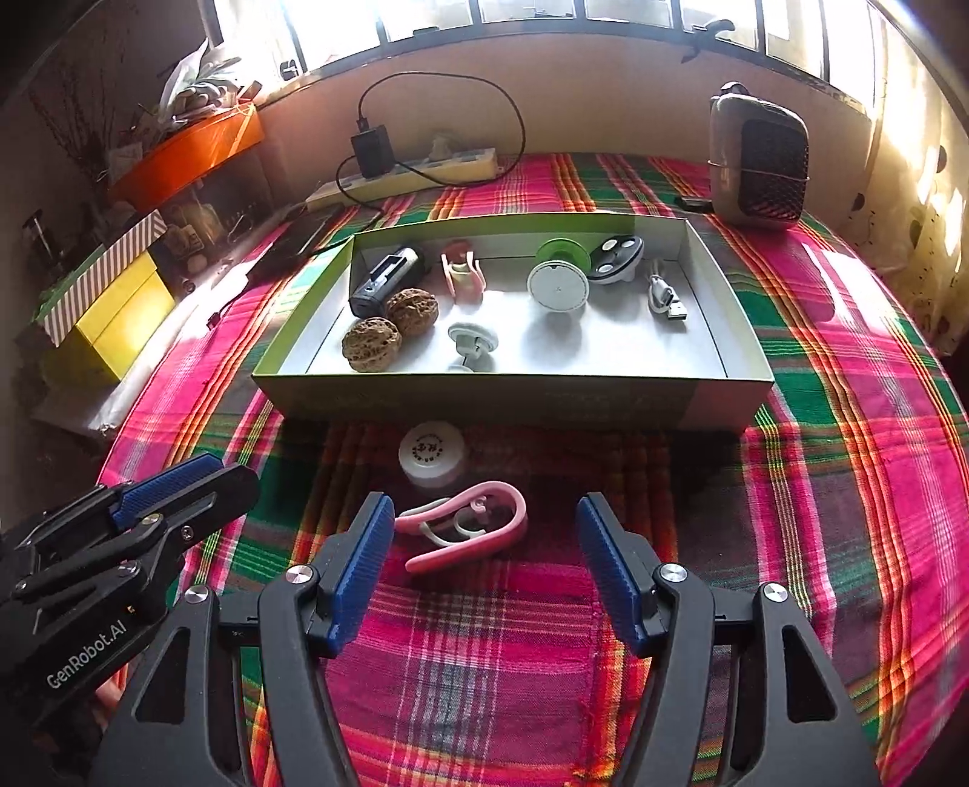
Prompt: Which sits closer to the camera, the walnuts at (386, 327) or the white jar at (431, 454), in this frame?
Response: The white jar

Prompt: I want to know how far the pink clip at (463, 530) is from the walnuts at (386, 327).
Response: 11.1 cm

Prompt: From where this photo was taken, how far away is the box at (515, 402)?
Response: 14.9 cm

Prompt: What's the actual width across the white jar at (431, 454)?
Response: 2.7 cm

